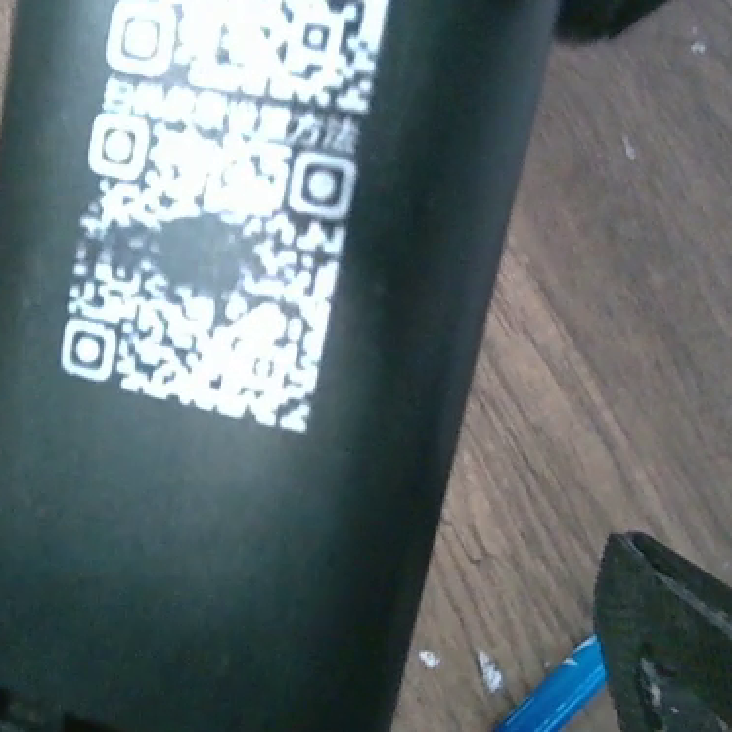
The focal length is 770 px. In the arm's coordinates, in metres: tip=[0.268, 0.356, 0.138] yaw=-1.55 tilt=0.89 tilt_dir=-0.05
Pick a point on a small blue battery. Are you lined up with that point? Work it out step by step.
Small blue battery: pixel (578, 678)
Going straight down, the gripper lands at: (316, 580)
Offset right in the image ≈ 0.077 m
Offset up in the image ≈ -0.012 m
Image right, in the arm's axes = (cos(yaw), sin(yaw)) = (cos(-1.55), sin(-1.55)) = (0.021, -1.000)
Image up, in the arm's axes = (-sin(yaw), cos(yaw)) = (1.000, 0.021)
Move = offset right * image right + offset up * image up = 0.077 * (0.021, -1.000) + (-0.012) * (1.000, 0.021) = (-0.010, -0.077) m
Target = tip + move = (0.268, 0.356) + (-0.010, -0.077) = (0.258, 0.279) m
Length of the move = sqrt((-0.010)^2 + (-0.077)^2) = 0.078 m
Lined up (within 0.02 m)? 0.078 >= 0.02, so no
